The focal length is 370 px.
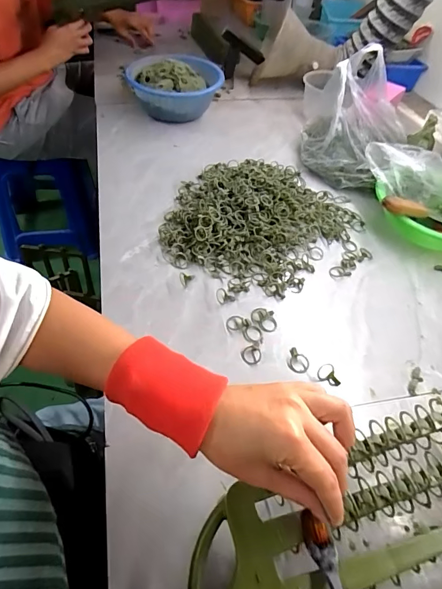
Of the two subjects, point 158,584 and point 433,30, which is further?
point 433,30

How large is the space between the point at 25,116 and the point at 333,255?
92.3 centimetres

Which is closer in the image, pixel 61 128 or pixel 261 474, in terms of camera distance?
pixel 261 474

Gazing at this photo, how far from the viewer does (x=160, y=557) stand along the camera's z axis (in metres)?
0.36

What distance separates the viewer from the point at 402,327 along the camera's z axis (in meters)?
0.55

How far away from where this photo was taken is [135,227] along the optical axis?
0.60 metres

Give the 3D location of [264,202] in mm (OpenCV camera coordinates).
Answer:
(73, -159, 621)

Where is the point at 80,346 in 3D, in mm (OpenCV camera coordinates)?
(-126, 45, 321)

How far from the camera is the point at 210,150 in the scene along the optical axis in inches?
31.04

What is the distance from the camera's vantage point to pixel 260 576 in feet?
1.02

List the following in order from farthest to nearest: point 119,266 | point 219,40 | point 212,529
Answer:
point 219,40 → point 119,266 → point 212,529

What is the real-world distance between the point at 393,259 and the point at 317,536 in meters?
0.45

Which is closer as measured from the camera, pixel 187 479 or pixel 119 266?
pixel 187 479

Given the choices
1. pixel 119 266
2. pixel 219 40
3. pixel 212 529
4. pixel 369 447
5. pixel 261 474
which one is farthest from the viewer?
pixel 219 40

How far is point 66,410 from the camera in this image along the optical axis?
0.60m

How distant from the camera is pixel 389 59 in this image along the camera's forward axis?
39.81 inches

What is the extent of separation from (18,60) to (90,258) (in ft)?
2.53

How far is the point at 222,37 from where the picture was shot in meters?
0.90

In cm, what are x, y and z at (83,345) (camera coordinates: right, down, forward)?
(-12.3, 4.4, 32.2)

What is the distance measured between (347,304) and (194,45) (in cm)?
109.1

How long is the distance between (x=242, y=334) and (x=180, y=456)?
16.8 cm

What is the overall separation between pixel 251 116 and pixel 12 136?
685mm

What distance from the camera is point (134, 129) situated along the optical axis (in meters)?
0.80
